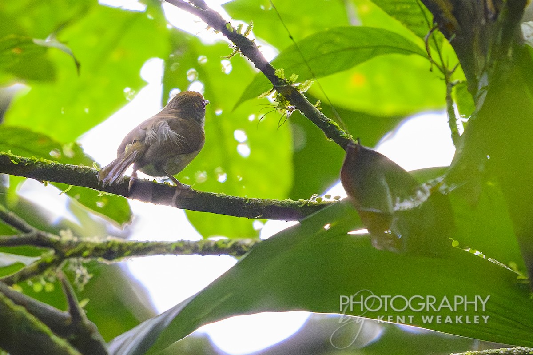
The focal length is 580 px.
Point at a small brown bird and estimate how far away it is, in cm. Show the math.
Pixel: (162, 141)
Opposite edges: (104, 185), (208, 103)
Size in pixels = √((208 − 104)² + (185 − 103)²) = 132 px
True size ≈ 10.0 cm
Depth = focal length × true size / size in pixels = 580 × 10.0 / 132 = 43.9 cm
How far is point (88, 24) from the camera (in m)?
0.45
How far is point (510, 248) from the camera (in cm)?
28.2
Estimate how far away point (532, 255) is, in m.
0.26
